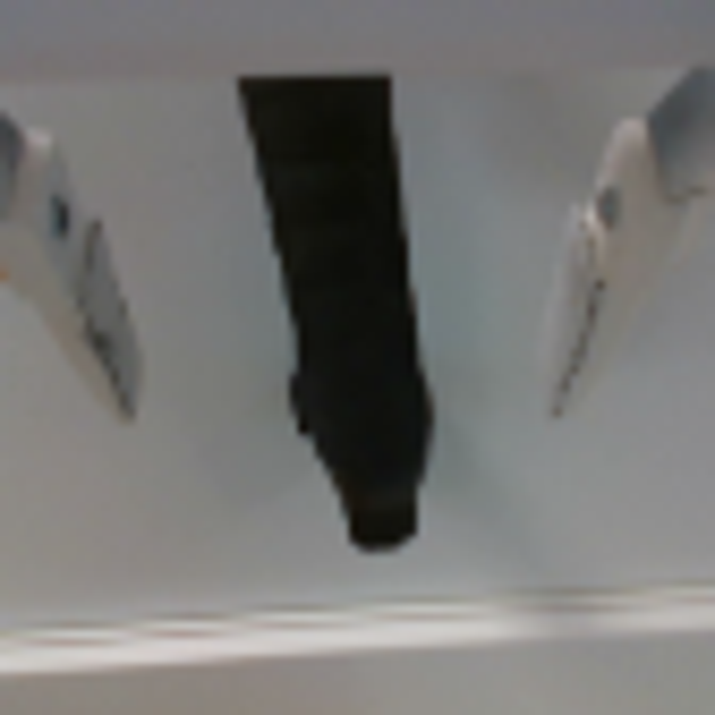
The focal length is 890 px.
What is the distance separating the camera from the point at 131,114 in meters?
0.25

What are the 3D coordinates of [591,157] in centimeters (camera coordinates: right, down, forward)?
(6.4, -5.8, 25.6)

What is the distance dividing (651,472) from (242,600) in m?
0.16

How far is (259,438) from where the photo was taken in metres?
0.31

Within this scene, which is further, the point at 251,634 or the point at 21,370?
the point at 251,634

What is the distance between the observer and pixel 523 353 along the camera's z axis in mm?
292

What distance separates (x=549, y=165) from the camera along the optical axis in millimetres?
258

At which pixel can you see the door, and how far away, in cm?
(514, 531), 33.2 cm

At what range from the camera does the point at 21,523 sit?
327 mm

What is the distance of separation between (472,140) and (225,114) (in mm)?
70

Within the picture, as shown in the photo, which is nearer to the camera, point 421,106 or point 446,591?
point 421,106

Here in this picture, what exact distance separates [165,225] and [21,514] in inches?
5.08

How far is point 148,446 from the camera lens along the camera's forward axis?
310 millimetres

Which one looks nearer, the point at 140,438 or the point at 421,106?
the point at 421,106

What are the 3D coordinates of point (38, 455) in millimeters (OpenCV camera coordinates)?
(-113, 33, 311)

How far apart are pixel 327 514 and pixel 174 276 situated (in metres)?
0.11

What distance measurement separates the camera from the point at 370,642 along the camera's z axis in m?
0.36

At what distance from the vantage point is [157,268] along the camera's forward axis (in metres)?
0.28
